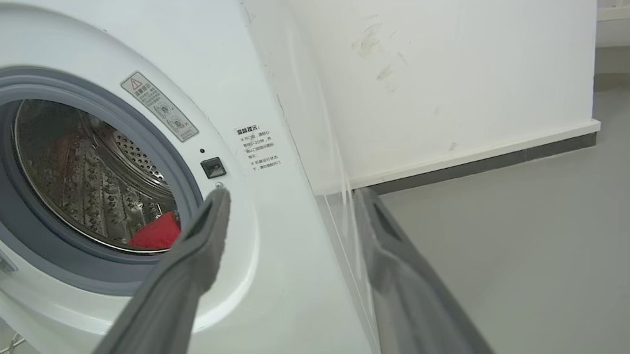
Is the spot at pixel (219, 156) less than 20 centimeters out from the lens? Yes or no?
no

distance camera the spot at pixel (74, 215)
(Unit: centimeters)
The depth is 63.4 centimeters.

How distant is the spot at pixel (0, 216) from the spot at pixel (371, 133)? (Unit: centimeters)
The distance is about 84.2 centimeters.

